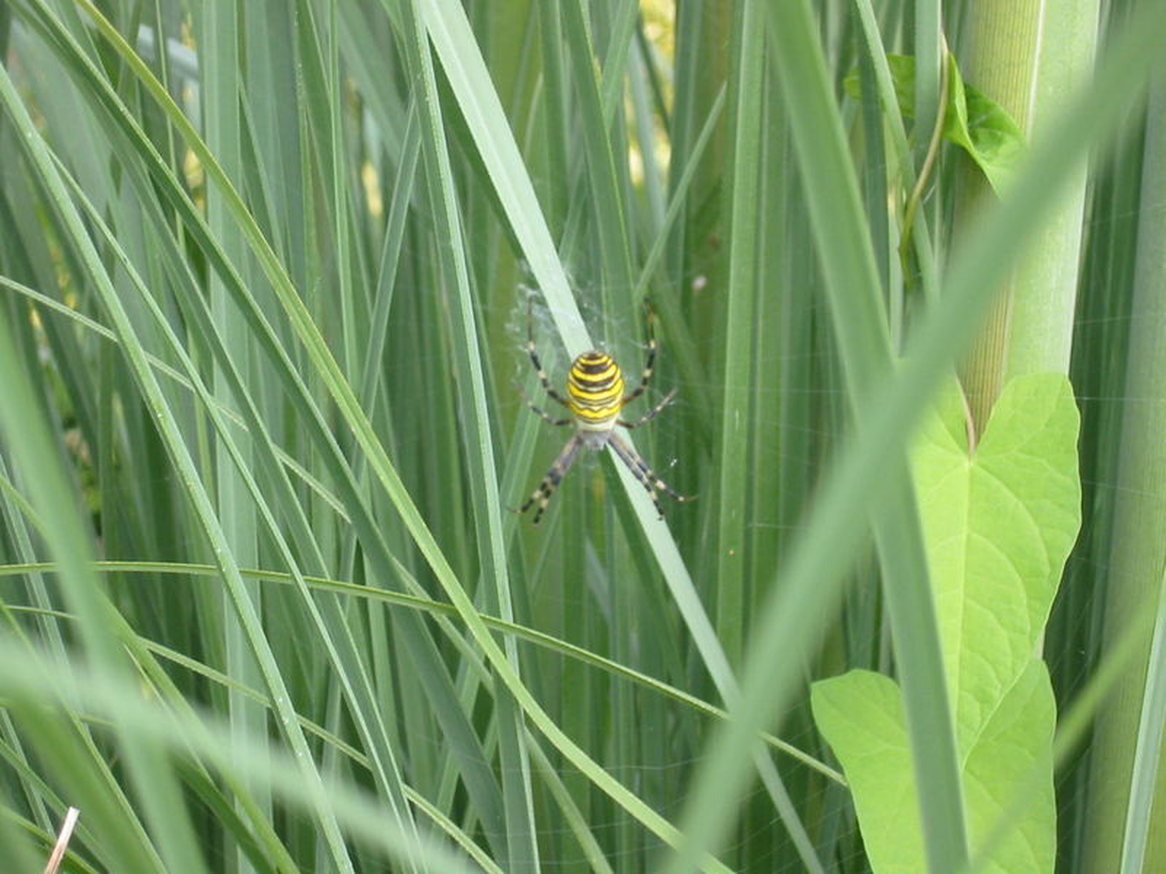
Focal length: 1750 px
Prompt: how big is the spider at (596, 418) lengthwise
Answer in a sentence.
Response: It's 0.041 m long.

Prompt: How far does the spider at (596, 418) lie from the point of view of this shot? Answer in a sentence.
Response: That's 0.299 m.

